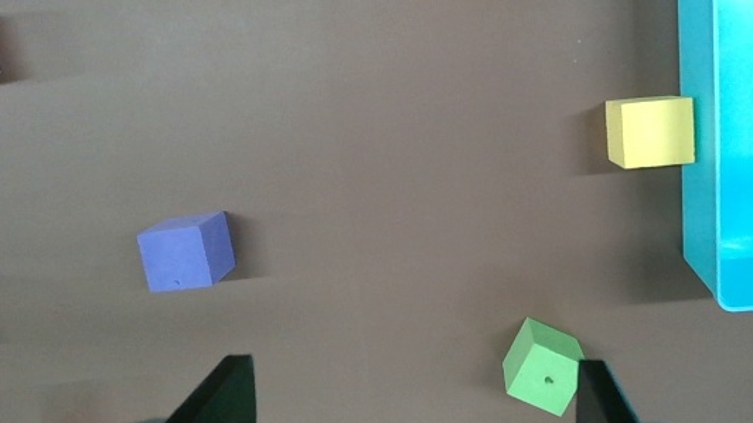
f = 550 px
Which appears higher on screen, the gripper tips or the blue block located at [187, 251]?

The blue block located at [187, 251]

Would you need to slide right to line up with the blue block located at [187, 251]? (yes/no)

No

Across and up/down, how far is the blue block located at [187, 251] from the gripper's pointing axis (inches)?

Left 9.5 in; down 2.2 in

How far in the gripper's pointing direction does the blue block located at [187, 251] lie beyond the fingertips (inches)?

Roughly 13.8 in

